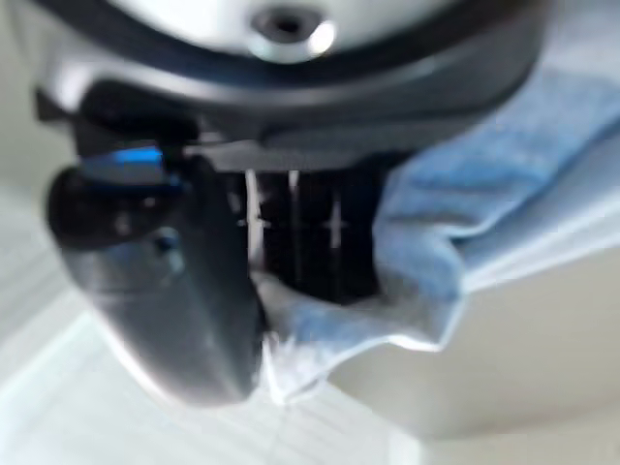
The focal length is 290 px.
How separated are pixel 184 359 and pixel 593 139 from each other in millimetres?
113

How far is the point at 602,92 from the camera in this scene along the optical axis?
6.6 cm

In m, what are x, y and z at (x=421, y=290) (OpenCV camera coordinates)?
(0.031, 0.013, 0.080)

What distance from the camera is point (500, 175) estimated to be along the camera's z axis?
0.076 meters

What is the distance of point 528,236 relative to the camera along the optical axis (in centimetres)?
7.8

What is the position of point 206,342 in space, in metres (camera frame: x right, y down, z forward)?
(-0.022, 0.021, 0.062)

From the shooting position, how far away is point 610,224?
8.0cm

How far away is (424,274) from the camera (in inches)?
3.13

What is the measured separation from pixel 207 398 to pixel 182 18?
0.081m

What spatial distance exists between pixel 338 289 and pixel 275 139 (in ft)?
0.163

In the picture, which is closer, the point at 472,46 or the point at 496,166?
the point at 472,46

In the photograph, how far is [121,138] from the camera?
4.9 centimetres

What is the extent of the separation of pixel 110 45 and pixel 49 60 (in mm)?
11

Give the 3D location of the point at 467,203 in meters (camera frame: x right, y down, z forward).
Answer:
(0.042, -0.010, 0.077)

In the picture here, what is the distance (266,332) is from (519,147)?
83mm

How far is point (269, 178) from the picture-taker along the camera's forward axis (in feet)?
0.270

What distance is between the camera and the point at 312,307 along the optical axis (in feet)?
0.271

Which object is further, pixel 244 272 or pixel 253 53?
pixel 244 272

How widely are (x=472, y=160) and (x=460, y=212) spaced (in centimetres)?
1.3

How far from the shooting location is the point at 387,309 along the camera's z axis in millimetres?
83

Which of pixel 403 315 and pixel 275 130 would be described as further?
pixel 403 315
